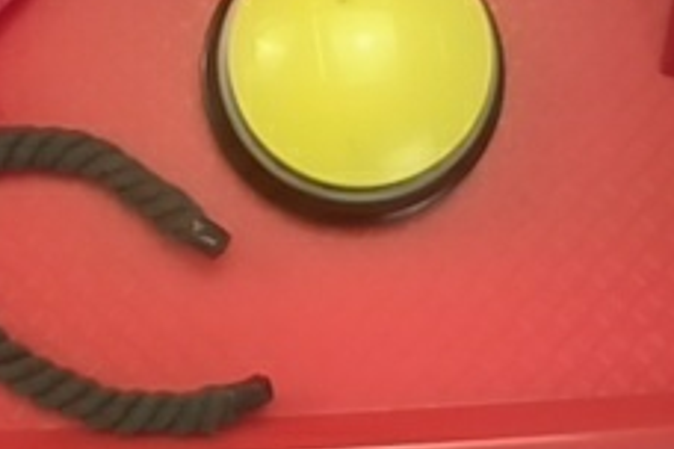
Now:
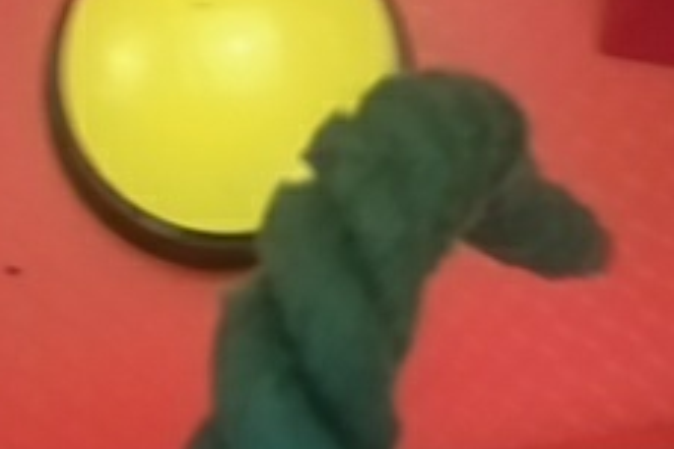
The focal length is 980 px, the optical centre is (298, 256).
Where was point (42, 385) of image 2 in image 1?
[174, 310]
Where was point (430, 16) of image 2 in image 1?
[521, 31]
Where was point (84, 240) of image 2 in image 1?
[219, 193]
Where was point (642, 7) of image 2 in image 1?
out of view
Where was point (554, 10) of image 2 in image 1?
[624, 35]
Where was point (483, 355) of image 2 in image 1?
[544, 318]
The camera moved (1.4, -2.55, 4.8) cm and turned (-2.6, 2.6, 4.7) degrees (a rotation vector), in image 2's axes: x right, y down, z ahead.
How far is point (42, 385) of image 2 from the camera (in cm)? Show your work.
Match in image 1: (174, 310)
Lens distortion: small
With the camera's turn undone = (174, 310) rotated by (2.6, -2.6, -4.7) degrees = (132, 278)
Parallax in y = 278 - 385 = -107 px
Pixels from centre = 278 - 256 = 22 px
Depth = (focal length * move down - pixels from centre * move ahead) / parallax = (980 * (-2.55) - 22 * 4.8) / (-107) = (-2499 - 105.6) / (-107) = -2604.6 / (-107) = 24.3 cm
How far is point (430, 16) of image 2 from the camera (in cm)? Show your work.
Match in image 1: (521, 31)
Lens distortion: small
With the camera's turn undone = (521, 31) rotated by (2.6, -2.6, -4.7) degrees = (456, -30)
Parallax in y = -30 - 16 = -46 px
Pixels from centre = -30 - 256 = -286 px
Depth = (focal length * move down - pixels from centre * move ahead) / parallax = (980 * (-2.55) - (-286) * 4.8) / (-46) = (-2499 - (-1372.8)) / (-46) = -1126.2 / (-46) = 24.5 cm
